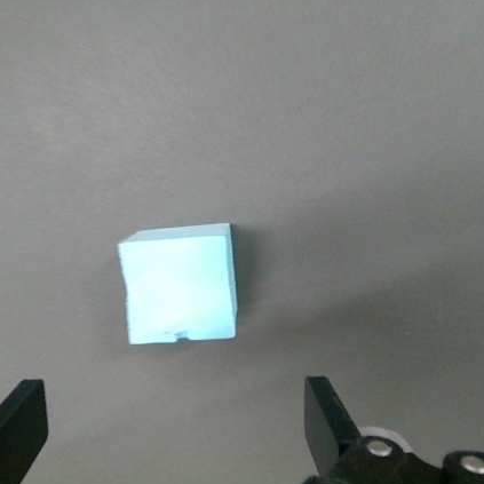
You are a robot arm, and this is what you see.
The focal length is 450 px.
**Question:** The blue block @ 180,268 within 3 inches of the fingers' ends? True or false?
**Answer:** False

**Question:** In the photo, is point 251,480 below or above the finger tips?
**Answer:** Below

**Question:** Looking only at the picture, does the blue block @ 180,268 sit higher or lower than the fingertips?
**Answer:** Higher

